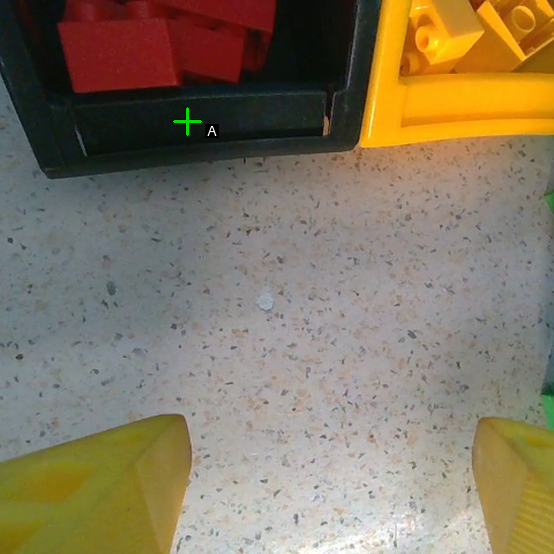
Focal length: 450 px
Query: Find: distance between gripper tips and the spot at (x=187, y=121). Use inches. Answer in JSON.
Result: {"value_in": 4.9}
